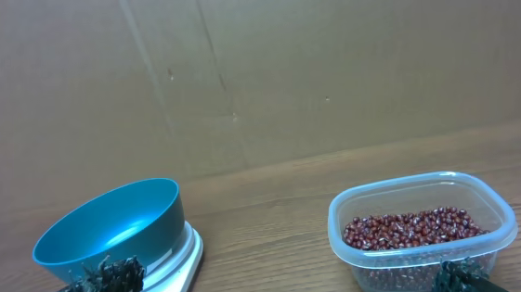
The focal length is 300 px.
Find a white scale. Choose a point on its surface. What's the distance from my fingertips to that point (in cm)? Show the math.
Where the fingertips would meet: pixel (289, 276), depth: about 9.5 cm
White scale: pixel (169, 273), depth: about 35.4 cm
Ahead = object depth - fingertip depth = 35.4 - 9.5 = 25.9 cm
Right of the fingertips: about -14.2 cm
Down from the fingertips: about 9.3 cm
Distance = sqrt(ahead^2 + right^2 + down^2) = sqrt(25.9^2 + (-14.2)^2 + 9.3^2) = 31.0 cm
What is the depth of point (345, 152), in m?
0.610
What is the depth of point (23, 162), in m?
0.702
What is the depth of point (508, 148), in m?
0.473
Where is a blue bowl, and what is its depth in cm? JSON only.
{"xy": [126, 223], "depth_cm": 43.5}
